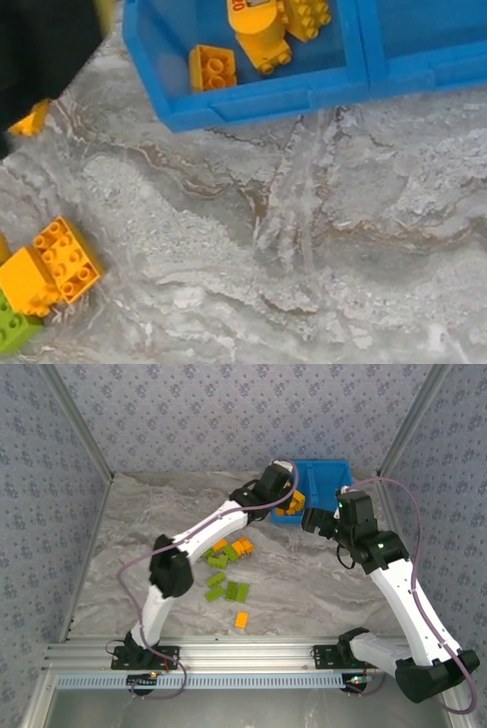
(1) From the jaws, how far left or right is the bright blue rectangular plastic bin at pixel x=456, y=63?
Solution: From here, 5.5 in right.
(2) How far should I advance the hand so its fingertips are level with the bright blue rectangular plastic bin at pixel x=456, y=63?
Solution: Still 10.2 in.
